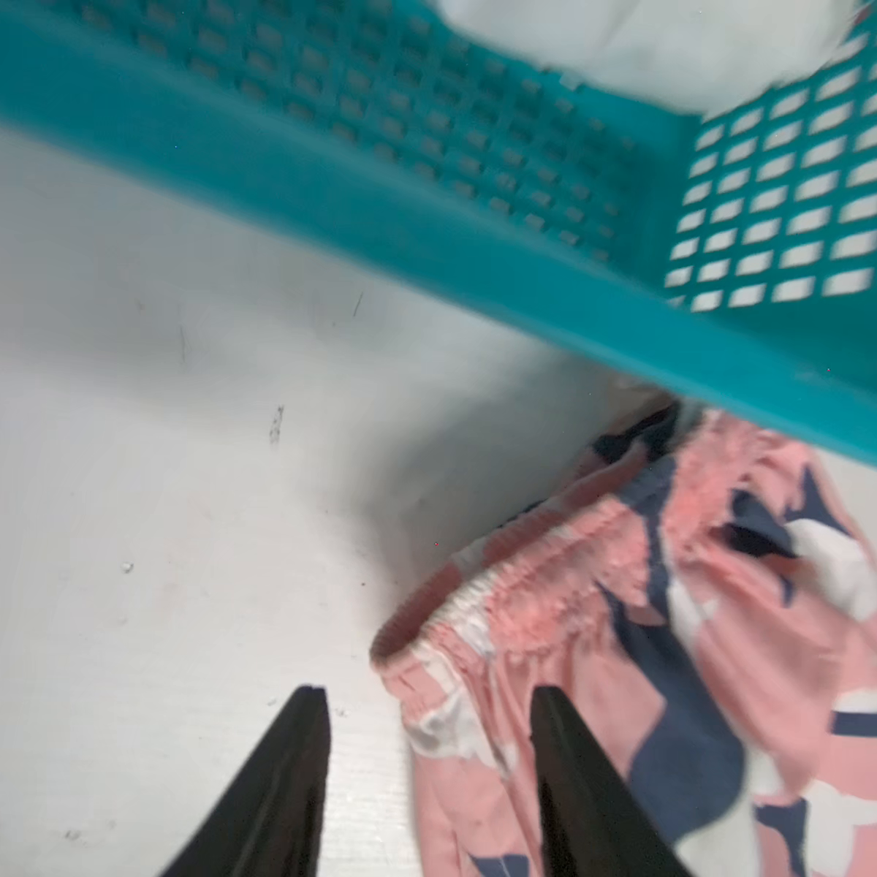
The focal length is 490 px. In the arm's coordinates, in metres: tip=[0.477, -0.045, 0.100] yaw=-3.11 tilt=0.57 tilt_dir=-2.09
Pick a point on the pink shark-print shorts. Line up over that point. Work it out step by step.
Pink shark-print shorts: pixel (685, 592)
Where the gripper would land: (386, 622)
Offset right in the picture: about 0.091 m
Offset up in the picture: about 0.004 m
Picture right, in the arm's axes = (cos(yaw), sin(yaw)) = (cos(-3.11), sin(-3.11)) = (-1.000, -0.032)
Picture up, in the arm's axes = (-sin(yaw), cos(yaw)) = (0.032, -1.000)
Move = offset right * picture right + offset up * picture up = 0.091 * (-1.000, -0.032) + 0.004 * (0.032, -1.000) = (-0.091, -0.007) m
New position = tip + move = (0.477, -0.045) + (-0.091, -0.007) = (0.386, -0.052) m
Length of the move = sqrt((-0.091)^2 + (-0.007)^2) = 0.091 m
Lined up before moving (within 0.02 m)? 0.091 >= 0.02, so no
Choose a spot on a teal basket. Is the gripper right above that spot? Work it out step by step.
Teal basket: pixel (792, 257)
Where the gripper would land: (386, 622)
Offset right in the picture: about 0.120 m
Offset up in the picture: about 0.100 m
Picture right, in the arm's axes = (cos(yaw), sin(yaw)) = (cos(-3.11), sin(-3.11)) = (-1.000, -0.032)
Picture up, in the arm's axes = (-sin(yaw), cos(yaw)) = (0.032, -1.000)
Move = offset right * picture right + offset up * picture up = 0.120 * (-1.000, -0.032) + 0.100 * (0.032, -1.000) = (-0.117, -0.104) m
New position = tip + move = (0.477, -0.045) + (-0.117, -0.104) = (0.360, -0.149) m
Length of the move = sqrt((-0.117)^2 + (-0.104)^2) = 0.157 m
Lined up (within 0.02 m)? 0.157 >= 0.02, so no
